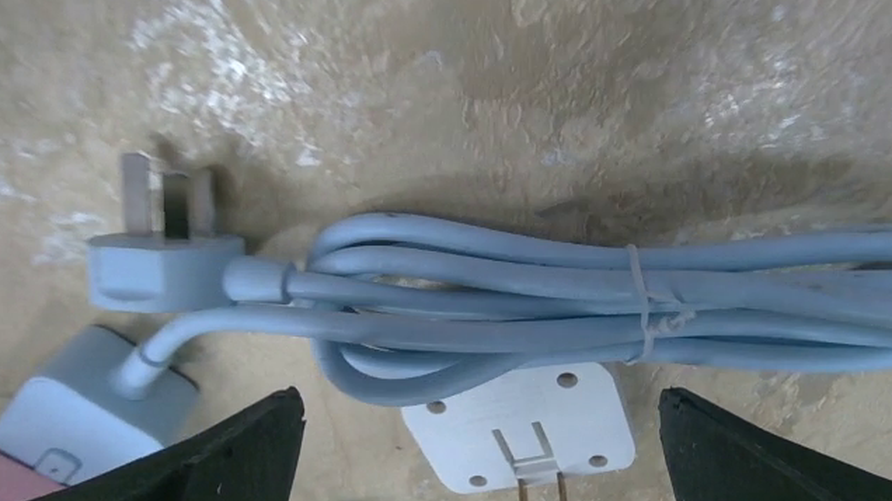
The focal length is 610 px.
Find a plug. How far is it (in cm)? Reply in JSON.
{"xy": [153, 268], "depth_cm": 13.9}
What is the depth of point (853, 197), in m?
0.15
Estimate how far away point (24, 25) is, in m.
0.14
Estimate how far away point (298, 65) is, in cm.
14.2
